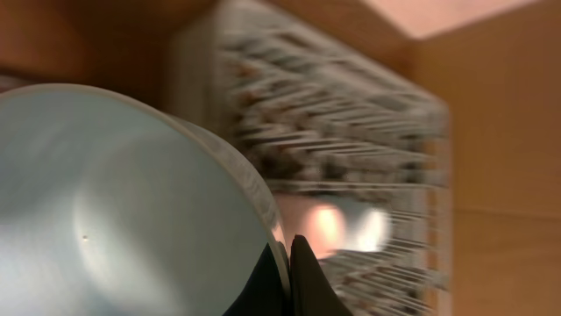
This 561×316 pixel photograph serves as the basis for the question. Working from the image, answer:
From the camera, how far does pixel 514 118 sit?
546mm

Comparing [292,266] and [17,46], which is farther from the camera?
[17,46]

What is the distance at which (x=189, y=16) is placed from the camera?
12.56 inches

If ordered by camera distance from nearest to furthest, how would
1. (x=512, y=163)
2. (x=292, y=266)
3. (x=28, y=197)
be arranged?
1. (x=292, y=266)
2. (x=28, y=197)
3. (x=512, y=163)

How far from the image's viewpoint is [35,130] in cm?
10.6

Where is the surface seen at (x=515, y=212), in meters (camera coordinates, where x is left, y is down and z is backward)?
(-0.451, 0.106, -0.533)

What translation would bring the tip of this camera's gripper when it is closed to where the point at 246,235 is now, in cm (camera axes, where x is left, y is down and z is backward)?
(1.3, -0.1, -2.7)

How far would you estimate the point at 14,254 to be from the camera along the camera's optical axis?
0.379ft

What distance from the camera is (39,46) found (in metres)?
0.231

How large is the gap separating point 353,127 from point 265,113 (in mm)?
187

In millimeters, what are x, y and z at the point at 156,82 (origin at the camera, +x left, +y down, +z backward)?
(125, -77, -292)

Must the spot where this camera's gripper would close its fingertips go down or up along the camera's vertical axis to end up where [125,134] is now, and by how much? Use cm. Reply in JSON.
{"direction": "up", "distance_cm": 4.4}

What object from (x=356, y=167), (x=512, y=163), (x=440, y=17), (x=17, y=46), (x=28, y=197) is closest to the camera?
(x=28, y=197)

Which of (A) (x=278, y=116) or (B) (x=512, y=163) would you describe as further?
(B) (x=512, y=163)

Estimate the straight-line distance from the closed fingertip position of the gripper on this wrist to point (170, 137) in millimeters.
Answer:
65

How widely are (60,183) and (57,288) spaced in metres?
0.046

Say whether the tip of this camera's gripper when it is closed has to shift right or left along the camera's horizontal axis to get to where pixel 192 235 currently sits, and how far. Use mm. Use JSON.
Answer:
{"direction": "left", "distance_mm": 38}

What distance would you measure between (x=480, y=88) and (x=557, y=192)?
237mm

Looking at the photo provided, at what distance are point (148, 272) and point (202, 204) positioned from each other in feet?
0.149

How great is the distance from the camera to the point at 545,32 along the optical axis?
525 millimetres

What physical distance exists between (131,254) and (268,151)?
25.1cm

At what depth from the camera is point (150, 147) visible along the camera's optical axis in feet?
0.392

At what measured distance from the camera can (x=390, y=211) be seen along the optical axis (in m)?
0.556

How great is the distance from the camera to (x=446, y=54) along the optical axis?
0.650 m

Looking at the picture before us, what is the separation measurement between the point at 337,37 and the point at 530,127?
0.400 meters

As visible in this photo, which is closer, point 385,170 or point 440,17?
point 385,170

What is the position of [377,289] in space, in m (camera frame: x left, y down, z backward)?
(-0.179, 0.237, -0.507)
